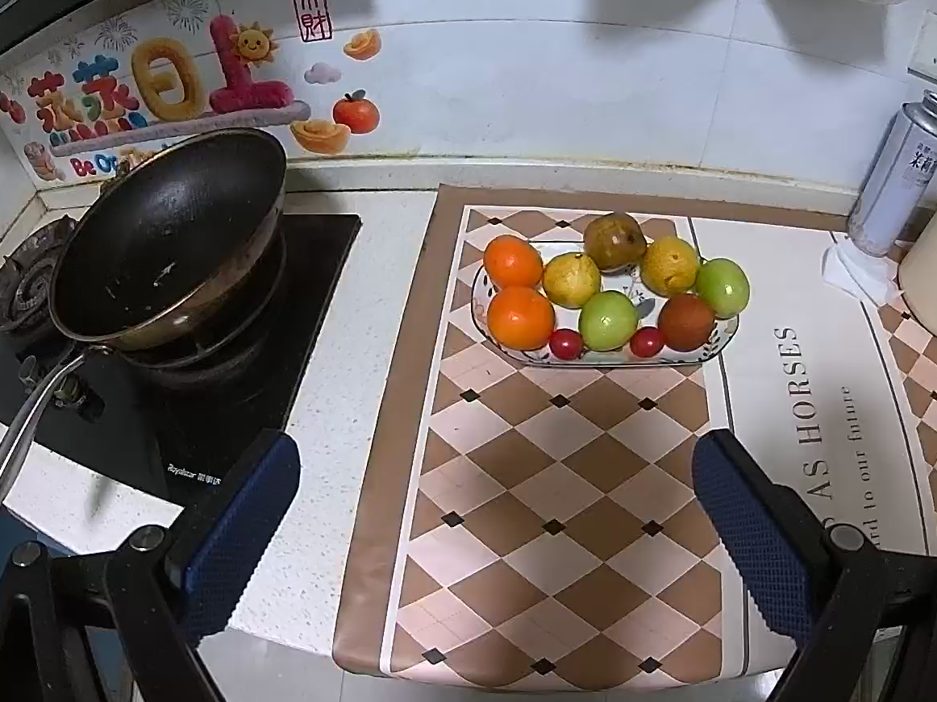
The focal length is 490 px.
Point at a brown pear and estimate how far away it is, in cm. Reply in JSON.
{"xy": [614, 241], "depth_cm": 46.7}
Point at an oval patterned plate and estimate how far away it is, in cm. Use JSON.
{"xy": [718, 344], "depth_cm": 44.2}
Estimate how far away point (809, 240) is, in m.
0.559
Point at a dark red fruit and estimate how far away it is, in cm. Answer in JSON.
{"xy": [687, 320], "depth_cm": 42.5}
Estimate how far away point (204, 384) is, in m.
0.452
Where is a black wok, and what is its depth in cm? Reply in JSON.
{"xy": [166, 241], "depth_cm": 50.7}
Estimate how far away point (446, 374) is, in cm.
46.3
